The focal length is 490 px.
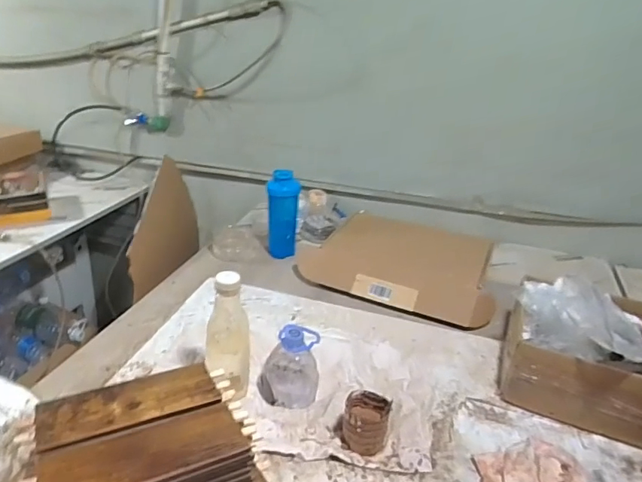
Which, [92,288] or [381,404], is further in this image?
[92,288]

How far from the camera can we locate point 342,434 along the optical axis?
76.4 centimetres

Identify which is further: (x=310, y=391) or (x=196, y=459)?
(x=310, y=391)

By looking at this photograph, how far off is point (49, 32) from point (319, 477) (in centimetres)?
201.7

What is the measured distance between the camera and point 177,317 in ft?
3.370

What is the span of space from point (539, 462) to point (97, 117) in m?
1.710

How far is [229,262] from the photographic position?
48.27 inches

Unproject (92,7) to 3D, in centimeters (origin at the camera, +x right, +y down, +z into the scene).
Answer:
(-88.6, -91.0, 178.8)

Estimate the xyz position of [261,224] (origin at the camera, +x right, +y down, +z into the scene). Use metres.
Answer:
(-0.191, -0.053, 1.521)

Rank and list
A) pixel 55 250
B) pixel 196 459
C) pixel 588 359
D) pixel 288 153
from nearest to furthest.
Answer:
pixel 196 459 < pixel 588 359 < pixel 55 250 < pixel 288 153

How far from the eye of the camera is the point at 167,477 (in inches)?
16.55

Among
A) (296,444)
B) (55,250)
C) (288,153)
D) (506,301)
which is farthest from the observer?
(288,153)

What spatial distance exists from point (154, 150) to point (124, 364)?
3.490 ft

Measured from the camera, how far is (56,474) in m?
0.388

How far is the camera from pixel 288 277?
1.217 metres

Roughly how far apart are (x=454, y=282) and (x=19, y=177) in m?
1.418

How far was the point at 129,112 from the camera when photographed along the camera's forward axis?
67.75 inches

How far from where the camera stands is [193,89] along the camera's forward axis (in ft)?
5.312

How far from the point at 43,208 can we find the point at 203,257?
0.619 m

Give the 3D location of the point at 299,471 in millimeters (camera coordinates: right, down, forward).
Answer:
(-33, 332, 707)

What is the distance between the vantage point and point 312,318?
1070 millimetres

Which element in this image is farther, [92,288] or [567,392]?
[92,288]

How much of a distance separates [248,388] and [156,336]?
256 millimetres
